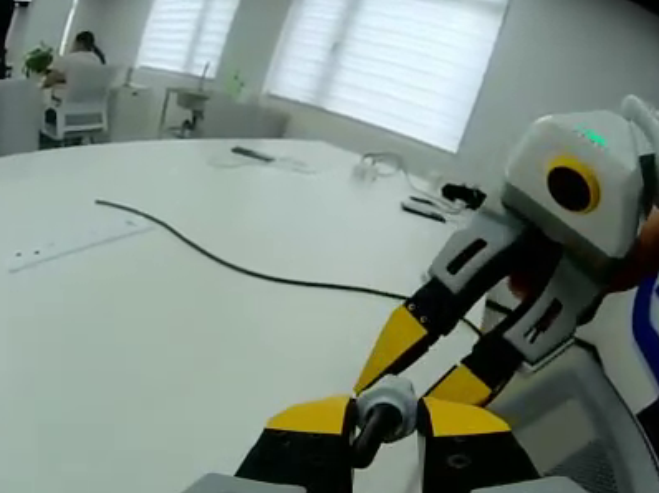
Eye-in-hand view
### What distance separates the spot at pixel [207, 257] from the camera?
0.559 m

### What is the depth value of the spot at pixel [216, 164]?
1.076 m

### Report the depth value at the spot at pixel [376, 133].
2.526 m

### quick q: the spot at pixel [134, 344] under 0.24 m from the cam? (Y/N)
N

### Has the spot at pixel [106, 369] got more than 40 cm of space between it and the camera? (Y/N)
N

